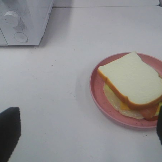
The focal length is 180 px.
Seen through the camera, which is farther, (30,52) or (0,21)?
(30,52)

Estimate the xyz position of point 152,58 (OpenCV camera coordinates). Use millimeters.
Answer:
(188, -59, 463)

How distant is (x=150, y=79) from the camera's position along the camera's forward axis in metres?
0.37

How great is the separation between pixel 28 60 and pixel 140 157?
37.3 cm

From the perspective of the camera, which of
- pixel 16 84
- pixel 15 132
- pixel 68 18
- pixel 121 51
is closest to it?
pixel 15 132

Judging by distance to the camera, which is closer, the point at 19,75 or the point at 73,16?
the point at 19,75

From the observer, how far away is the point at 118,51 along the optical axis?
0.52m

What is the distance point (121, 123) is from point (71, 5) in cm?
52.1

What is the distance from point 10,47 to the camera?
0.55 meters

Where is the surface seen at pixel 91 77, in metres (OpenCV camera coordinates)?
(0.026, -0.008, 0.425)

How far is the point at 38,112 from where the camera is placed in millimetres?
408

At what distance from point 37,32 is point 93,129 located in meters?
0.31

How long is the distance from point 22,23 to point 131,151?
0.40 m

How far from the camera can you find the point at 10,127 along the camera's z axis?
108mm

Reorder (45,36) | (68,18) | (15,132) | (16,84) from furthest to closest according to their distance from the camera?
(68,18)
(45,36)
(16,84)
(15,132)

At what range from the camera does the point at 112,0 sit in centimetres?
71.2

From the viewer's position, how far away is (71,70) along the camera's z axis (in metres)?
0.48

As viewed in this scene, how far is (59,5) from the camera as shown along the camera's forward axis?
70.2cm

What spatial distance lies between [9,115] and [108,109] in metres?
0.31

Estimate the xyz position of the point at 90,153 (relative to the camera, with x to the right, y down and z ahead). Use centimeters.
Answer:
(1.8, 13.7, 34.7)

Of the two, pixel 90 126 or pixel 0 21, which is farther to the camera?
pixel 0 21

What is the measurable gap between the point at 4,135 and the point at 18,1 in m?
0.40

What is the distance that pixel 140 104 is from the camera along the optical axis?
342 mm
